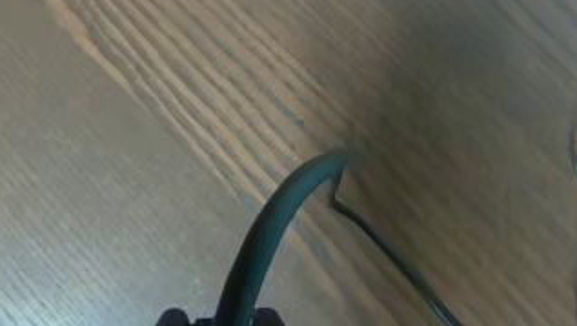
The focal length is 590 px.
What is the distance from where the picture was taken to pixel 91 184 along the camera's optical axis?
0.304 metres

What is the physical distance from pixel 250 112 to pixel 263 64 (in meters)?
0.029

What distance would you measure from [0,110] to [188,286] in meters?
0.138

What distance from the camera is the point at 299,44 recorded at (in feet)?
1.108

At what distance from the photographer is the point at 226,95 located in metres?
0.325

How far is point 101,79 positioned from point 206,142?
0.068m

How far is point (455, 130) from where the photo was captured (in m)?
0.343

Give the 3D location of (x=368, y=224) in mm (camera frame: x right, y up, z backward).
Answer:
(41, -33, -325)

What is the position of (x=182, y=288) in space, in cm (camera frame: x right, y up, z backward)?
(-5.5, -6.4, -30.3)

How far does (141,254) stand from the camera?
0.302 meters

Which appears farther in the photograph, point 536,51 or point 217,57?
point 536,51

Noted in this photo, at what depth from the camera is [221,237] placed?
0.311 m

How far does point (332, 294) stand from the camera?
315mm

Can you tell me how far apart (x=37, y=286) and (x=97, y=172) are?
6.5 centimetres

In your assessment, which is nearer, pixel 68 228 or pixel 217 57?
pixel 68 228

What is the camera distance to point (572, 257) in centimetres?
34.0

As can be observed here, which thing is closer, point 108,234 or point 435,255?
point 108,234

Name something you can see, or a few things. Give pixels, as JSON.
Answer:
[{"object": "black cable", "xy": [261, 243]}]
